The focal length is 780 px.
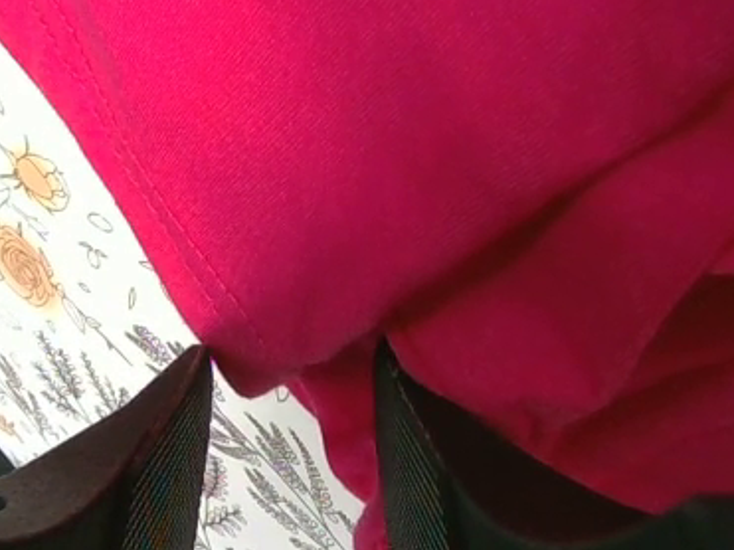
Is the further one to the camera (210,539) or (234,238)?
(210,539)

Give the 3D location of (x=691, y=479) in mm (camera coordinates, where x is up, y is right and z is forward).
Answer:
(-31, 49, 123)

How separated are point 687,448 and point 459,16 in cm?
7.3

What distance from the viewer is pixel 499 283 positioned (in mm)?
108

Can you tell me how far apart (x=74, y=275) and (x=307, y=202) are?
11.5 cm

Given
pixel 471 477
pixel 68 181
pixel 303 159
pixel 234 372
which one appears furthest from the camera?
pixel 68 181

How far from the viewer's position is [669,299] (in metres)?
0.091

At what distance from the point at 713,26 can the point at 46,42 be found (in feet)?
0.380

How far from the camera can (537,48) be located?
8.7 cm

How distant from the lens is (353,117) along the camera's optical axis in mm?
106

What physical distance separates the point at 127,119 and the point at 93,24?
0.053 ft

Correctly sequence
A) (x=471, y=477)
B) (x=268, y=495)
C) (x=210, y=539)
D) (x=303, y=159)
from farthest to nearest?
(x=210, y=539) → (x=268, y=495) → (x=303, y=159) → (x=471, y=477)

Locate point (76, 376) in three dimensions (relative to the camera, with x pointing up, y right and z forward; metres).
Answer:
(-0.032, -0.090, 0.235)

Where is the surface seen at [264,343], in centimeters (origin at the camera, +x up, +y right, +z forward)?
(-1.2, -1.8, 13.5)

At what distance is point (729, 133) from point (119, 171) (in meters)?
0.103

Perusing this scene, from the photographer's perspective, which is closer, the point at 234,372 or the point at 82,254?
the point at 234,372

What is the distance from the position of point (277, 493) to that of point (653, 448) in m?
0.112

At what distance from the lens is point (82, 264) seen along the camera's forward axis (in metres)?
0.201

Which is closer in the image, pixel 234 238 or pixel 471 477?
pixel 471 477

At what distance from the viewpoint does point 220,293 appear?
0.135 m

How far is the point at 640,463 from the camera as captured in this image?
0.125 meters

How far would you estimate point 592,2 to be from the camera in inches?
3.24

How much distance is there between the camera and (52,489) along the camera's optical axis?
7.8 cm
